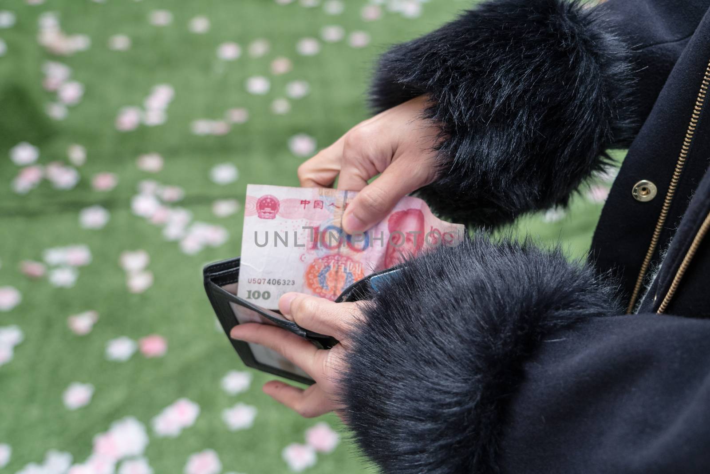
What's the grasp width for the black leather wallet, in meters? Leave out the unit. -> 0.099
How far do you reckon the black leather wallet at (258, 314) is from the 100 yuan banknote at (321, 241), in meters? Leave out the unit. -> 0.066
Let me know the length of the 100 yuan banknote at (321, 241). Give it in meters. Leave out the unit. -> 0.141
